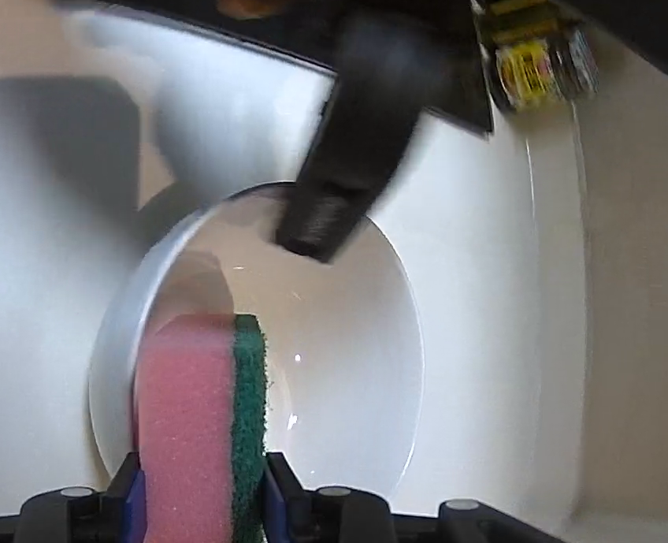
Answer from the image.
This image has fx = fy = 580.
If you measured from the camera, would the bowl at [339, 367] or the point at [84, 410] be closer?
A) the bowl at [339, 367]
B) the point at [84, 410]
B
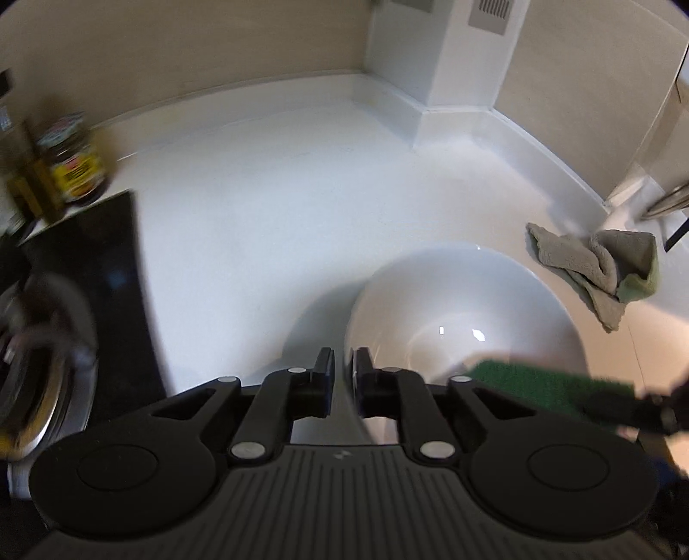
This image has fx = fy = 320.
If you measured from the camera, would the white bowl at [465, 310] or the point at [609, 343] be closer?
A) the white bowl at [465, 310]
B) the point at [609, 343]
A
